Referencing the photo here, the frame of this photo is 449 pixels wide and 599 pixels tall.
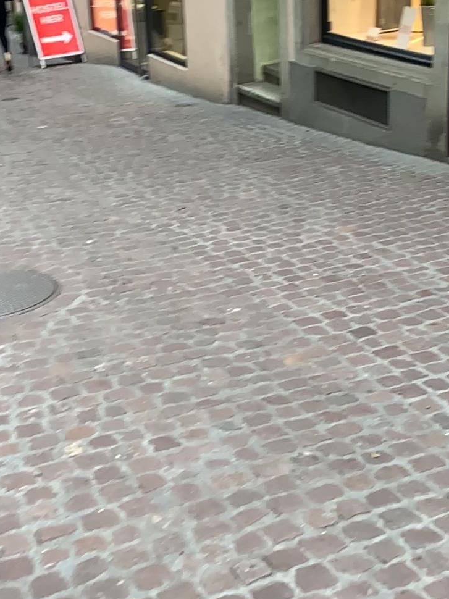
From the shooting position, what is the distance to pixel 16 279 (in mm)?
4653

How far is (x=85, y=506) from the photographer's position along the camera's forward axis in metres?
2.77

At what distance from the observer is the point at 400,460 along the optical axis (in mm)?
2920

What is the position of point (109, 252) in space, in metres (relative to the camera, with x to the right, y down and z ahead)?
(-0.58, -0.24, 4.97)

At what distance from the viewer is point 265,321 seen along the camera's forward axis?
13.2 feet

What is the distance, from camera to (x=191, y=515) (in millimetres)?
2697

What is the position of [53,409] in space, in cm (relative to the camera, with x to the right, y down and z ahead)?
(-58, 37, 335)

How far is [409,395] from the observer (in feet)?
10.9

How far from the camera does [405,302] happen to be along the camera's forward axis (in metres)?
4.09

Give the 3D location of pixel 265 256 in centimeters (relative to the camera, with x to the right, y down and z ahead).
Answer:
(20, -21, 476)

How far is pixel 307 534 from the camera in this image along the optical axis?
8.50ft

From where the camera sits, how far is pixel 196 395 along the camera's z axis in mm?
3411
